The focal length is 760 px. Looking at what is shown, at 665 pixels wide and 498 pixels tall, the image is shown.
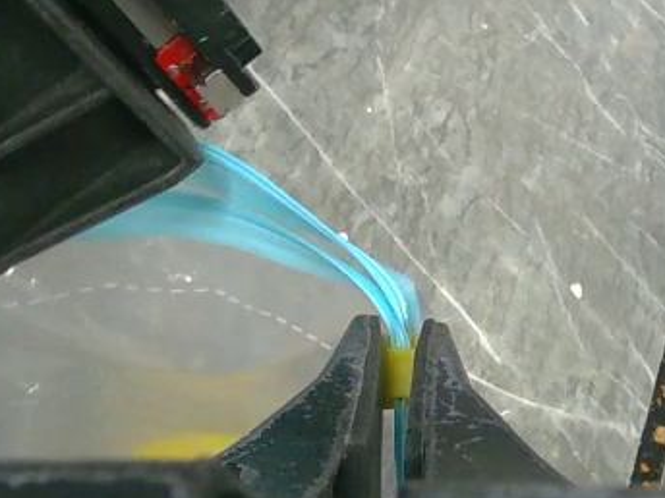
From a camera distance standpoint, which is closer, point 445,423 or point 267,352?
point 445,423

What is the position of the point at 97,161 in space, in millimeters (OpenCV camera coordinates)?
(-50, -19, 170)

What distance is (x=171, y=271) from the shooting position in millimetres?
419

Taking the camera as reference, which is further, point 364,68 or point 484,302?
point 364,68

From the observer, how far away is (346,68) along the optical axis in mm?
514

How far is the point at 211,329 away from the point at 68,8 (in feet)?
0.944

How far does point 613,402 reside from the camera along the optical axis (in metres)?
0.457

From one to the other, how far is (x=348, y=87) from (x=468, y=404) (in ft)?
1.403

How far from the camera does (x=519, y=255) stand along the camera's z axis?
484 millimetres

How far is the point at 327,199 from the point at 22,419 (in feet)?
0.661

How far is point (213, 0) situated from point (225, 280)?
290 millimetres

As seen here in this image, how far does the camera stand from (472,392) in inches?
4.06

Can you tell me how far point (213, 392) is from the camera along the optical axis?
1.333 feet

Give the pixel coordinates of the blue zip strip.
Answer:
(287,228)

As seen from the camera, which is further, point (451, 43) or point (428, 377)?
point (451, 43)

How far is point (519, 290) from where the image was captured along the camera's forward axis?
18.64 inches

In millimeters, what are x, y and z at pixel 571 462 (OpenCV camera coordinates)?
(141, 126, 433)

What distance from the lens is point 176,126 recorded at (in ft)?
0.532
